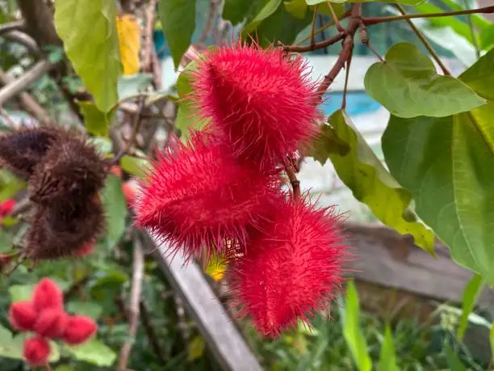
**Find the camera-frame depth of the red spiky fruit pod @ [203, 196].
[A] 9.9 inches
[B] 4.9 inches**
[A]

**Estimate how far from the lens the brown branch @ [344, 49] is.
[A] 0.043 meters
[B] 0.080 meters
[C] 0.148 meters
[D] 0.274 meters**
[D]

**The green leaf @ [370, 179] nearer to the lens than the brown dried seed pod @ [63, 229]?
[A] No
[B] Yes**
[B]

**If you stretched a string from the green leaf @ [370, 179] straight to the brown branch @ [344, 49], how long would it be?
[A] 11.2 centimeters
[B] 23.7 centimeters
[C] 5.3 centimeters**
[C]

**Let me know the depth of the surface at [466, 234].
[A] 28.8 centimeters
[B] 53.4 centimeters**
[A]

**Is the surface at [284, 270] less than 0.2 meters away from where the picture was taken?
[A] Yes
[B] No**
[B]

